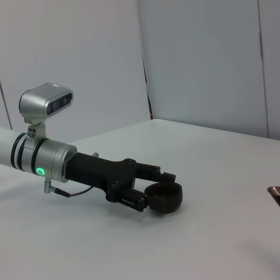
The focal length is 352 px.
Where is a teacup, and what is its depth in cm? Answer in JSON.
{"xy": [165, 196], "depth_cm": 47.1}
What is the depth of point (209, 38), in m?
0.76
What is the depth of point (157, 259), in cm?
38.1
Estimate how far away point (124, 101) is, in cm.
98.1
